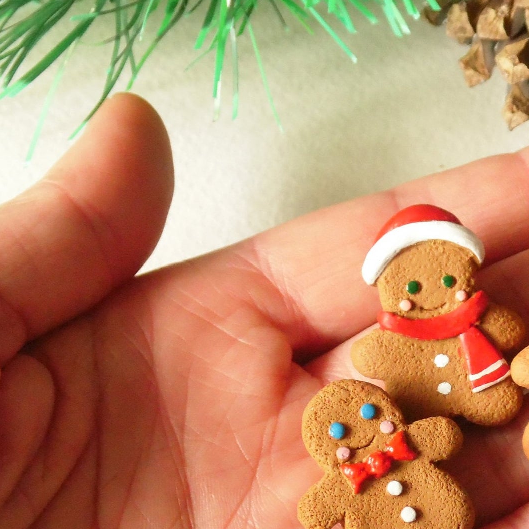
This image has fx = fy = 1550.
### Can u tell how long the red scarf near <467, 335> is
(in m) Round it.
0.02 meters

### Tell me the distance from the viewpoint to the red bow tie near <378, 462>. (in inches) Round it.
10 inches

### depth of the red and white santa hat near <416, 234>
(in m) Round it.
0.25 meters

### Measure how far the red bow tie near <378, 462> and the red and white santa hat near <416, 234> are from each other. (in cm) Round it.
4 centimeters

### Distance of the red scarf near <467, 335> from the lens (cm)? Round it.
25 centimeters

